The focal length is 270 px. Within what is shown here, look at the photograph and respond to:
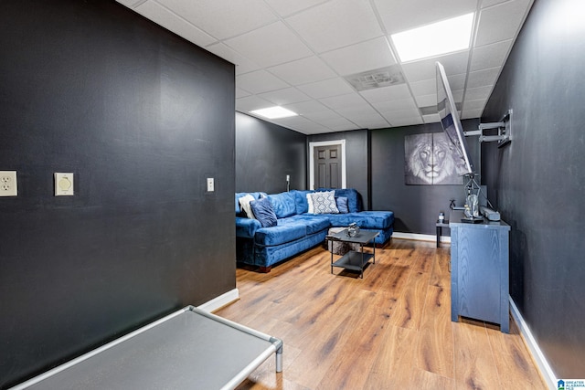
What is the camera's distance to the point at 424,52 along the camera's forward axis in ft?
8.24

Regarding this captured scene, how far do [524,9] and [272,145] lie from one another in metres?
4.13

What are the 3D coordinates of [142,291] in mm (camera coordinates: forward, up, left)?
(1938, -697, 1082)

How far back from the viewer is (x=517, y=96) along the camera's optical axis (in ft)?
7.27

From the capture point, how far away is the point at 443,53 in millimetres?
2516

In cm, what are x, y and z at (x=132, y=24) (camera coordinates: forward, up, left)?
(190, 121, 113)

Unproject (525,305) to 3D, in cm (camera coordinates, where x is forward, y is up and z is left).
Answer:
(204, -84, -177)

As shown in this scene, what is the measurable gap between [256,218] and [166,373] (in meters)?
2.44

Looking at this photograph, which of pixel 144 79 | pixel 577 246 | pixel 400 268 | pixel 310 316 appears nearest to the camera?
pixel 577 246

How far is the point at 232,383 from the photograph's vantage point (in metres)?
1.36

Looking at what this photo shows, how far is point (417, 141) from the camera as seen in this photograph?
5.52m

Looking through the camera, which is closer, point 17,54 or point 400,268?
point 17,54

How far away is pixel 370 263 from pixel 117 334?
10.1 ft

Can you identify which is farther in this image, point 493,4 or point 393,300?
point 393,300

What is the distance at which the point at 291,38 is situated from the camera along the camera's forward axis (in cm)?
227

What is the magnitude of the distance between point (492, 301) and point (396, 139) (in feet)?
13.9

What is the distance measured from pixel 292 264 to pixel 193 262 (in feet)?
5.96

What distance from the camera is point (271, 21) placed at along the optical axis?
2.03 metres

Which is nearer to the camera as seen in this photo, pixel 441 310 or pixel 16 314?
pixel 16 314

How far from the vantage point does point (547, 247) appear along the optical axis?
162cm

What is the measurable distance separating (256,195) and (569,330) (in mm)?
3807

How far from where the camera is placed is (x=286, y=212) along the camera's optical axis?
5.03m

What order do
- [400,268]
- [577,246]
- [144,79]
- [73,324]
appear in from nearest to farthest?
[577,246] < [73,324] < [144,79] < [400,268]
